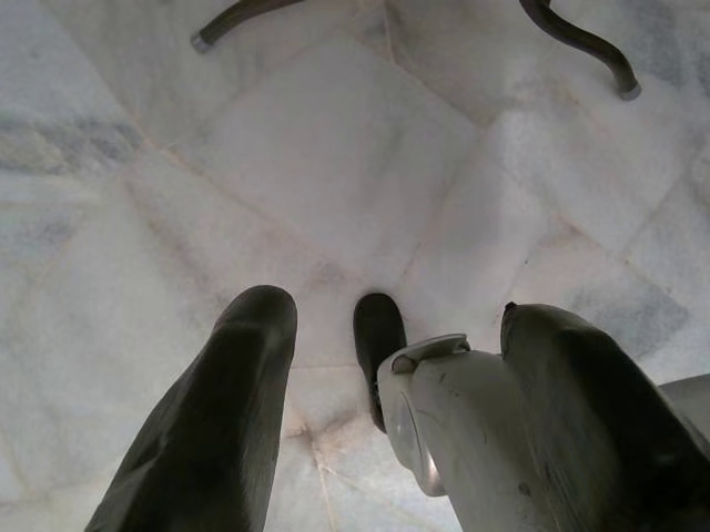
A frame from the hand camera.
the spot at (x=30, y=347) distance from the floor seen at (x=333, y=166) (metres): 0.490
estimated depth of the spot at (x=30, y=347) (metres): 0.621
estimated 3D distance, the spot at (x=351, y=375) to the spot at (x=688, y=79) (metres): 0.677
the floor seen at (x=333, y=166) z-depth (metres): 0.647
